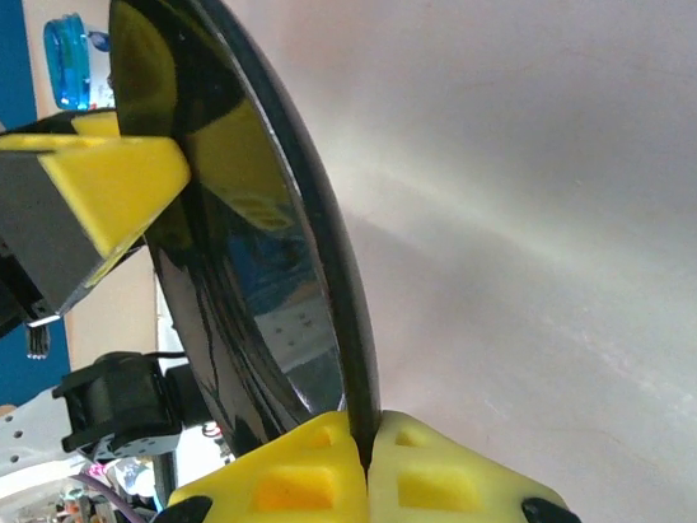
At what distance from the camera does the surface at <197, 216> appear?
16.8 cm

Guess how far the surface at <215, 344> is from the lens.
18.3 cm

How far is the surface at <215, 344> from the surface at <412, 334>?
12.1 cm

What depth does the camera see the surface at <204, 265> at?
17.3 cm

how far the surface at <288, 22> from the surface at <304, 434>
31.2 cm

Which one is less deep in the scene, the surface at <288, 22> or the surface at <304, 434>?
The surface at <304, 434>

What's the depth to the surface at <412, 334>?
27.1 cm

Depth to the surface at <537, 59>, please.
18.7 cm

